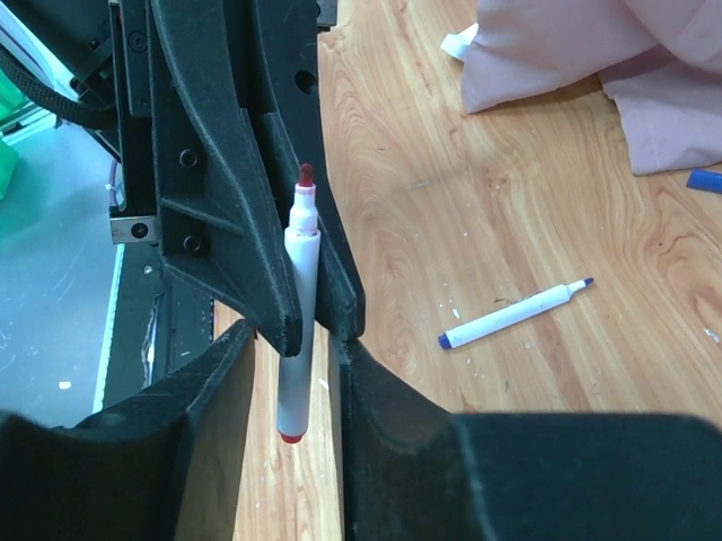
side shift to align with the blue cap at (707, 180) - right 27.8 cm
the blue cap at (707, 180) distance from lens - 32.9 cm
